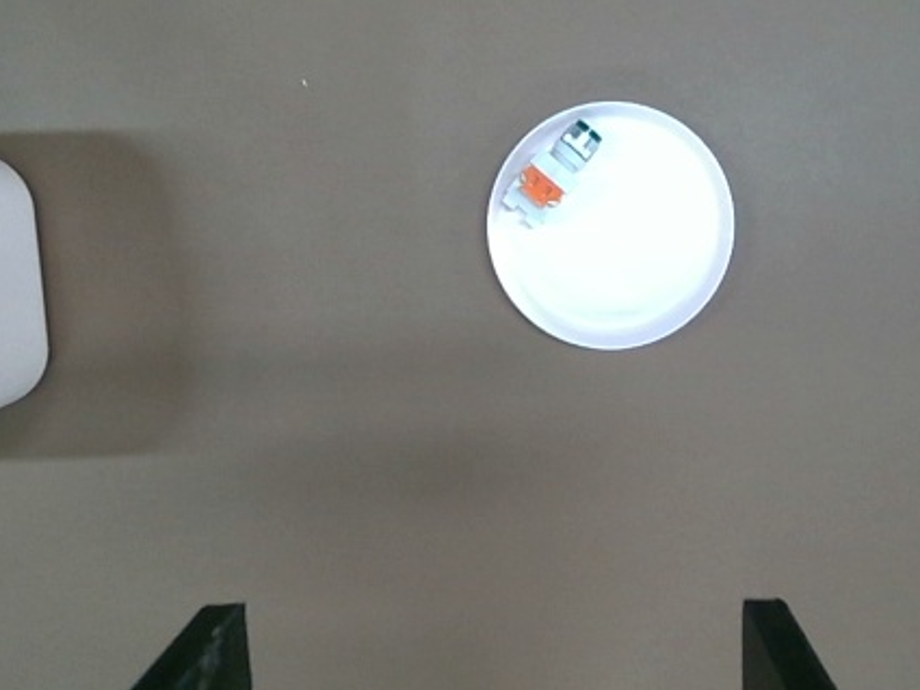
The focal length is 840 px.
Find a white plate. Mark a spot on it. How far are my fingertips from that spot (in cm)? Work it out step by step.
Where the fingertips would meet: pixel (495, 617), depth ≈ 16.4 cm
White plate: pixel (620, 267), depth ≈ 63.8 cm
Forward = object depth - fingertip depth = 63.8 - 16.4 = 47.4 cm
Right of the fingertips ≈ 6.4 cm
Down from the fingertips ≈ -9.4 cm
Total distance = √(forward² + right² + down²) = √(47.4² + 6.4² + (-9.4)²) = 48.7 cm
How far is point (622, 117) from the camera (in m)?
0.621
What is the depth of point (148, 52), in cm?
63.7
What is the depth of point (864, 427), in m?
0.651
